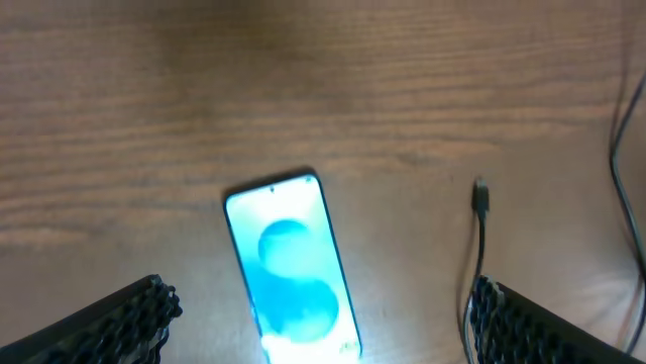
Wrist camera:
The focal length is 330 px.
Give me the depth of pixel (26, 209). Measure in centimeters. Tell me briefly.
From the lens, pixel (26, 209) is about 21.7 centimetres away.
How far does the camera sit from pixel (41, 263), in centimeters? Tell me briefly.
Measured from the camera, pixel (41, 263) is 22.0 centimetres away.
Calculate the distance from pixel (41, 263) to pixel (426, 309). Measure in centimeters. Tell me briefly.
As the crow flies, pixel (41, 263) to pixel (426, 309) is 29.6 centimetres.
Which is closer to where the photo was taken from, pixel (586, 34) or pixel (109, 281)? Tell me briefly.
Depth-wise, of pixel (586, 34) and pixel (109, 281), the nearer is pixel (109, 281).
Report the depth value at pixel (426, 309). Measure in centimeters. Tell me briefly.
The camera sees pixel (426, 309) at a depth of 28.9 centimetres.
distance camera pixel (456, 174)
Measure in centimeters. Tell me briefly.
The camera is separated from pixel (456, 174) by 29.2 centimetres.
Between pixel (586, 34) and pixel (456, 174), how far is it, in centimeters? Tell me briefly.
distance from pixel (456, 174) to pixel (586, 34) is roughly 20.1 centimetres
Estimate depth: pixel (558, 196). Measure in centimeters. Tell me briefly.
The photo places pixel (558, 196) at a depth of 31.9 centimetres.
